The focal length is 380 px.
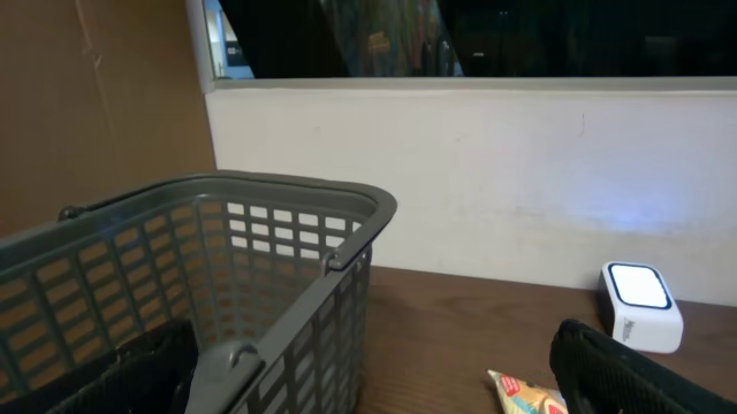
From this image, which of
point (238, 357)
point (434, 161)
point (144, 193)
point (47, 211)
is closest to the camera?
point (238, 357)

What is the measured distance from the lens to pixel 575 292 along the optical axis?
692 millimetres

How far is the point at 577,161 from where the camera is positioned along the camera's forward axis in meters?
0.630

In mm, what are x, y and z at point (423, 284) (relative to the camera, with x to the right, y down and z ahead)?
(101, 150, 730)

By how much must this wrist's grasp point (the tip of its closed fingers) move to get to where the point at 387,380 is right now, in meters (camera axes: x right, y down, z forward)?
(0.023, 0.203, 0.417)

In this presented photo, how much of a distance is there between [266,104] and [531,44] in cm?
49.1

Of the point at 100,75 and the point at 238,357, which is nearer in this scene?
the point at 238,357

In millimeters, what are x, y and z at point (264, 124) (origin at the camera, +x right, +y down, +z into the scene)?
(-215, -167, 750)

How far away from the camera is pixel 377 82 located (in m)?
0.684

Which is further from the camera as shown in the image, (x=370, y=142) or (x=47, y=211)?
(x=370, y=142)

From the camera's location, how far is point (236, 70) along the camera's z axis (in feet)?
2.530

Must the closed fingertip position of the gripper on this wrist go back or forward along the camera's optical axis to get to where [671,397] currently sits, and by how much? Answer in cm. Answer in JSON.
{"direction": "back", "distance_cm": 3.6}

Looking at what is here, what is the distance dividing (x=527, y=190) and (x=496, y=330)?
25.1 cm

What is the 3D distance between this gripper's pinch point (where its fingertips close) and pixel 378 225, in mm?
234

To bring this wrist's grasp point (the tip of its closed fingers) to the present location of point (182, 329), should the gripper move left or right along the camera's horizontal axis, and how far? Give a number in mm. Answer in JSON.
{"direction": "left", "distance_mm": 45}

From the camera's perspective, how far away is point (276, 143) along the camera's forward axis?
757mm

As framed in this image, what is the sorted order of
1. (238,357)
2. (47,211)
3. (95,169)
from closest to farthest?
1. (238,357)
2. (47,211)
3. (95,169)

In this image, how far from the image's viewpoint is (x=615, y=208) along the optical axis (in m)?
0.641

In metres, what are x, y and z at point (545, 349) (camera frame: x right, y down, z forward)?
(0.263, 0.214, 0.561)

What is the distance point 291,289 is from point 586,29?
60.4 cm

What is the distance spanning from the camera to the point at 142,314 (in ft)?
1.318

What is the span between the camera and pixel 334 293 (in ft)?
0.906

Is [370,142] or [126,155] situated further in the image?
[370,142]

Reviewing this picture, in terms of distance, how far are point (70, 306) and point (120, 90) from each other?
38.4cm

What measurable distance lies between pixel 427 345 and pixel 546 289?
0.933 ft

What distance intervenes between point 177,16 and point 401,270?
2.120 feet

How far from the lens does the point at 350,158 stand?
2.392 feet
